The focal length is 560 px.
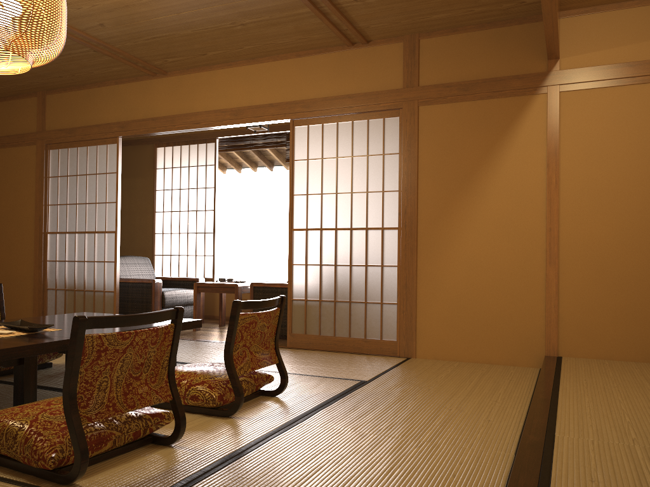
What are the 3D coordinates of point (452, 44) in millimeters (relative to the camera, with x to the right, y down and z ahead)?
(958, -1588, 4237)

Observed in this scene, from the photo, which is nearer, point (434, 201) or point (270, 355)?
point (270, 355)

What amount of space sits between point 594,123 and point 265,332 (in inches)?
106

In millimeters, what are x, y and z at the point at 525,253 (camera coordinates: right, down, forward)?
(1425, -10, 4004)

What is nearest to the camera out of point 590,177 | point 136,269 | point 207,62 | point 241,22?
point 590,177

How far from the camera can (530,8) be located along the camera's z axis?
12.8ft

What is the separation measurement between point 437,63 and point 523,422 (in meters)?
2.79

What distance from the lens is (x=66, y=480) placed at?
1796 millimetres

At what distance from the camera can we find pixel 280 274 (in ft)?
44.5

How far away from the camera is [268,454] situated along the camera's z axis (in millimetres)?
2110

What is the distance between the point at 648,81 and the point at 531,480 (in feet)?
10.3

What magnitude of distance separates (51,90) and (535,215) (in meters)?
4.97

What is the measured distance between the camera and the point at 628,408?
2.49m

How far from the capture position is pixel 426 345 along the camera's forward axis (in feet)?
14.0

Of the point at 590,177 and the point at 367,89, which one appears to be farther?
the point at 367,89

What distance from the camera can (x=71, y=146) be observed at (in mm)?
5823

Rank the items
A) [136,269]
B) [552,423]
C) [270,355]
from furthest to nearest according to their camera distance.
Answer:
1. [136,269]
2. [270,355]
3. [552,423]

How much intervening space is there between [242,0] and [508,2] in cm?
180

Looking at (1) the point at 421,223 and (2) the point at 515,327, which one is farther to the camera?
(1) the point at 421,223

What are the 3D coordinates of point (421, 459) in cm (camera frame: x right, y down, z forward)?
(36, 76, 209)

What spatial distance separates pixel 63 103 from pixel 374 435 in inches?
201

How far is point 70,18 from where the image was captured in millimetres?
4140

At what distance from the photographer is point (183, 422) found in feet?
7.12
